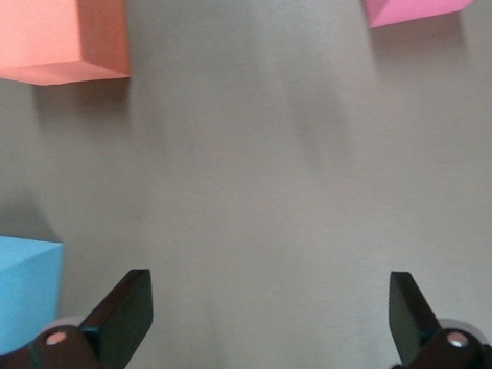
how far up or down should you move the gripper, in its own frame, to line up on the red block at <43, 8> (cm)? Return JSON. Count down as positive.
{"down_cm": -12.5}
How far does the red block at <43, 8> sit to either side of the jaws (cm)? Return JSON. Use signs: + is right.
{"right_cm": -11.5}
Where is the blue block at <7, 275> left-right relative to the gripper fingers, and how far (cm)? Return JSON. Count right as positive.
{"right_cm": -14.4}
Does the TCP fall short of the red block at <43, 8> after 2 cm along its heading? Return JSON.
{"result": true}
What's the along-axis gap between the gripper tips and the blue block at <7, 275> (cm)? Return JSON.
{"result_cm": 4.9}
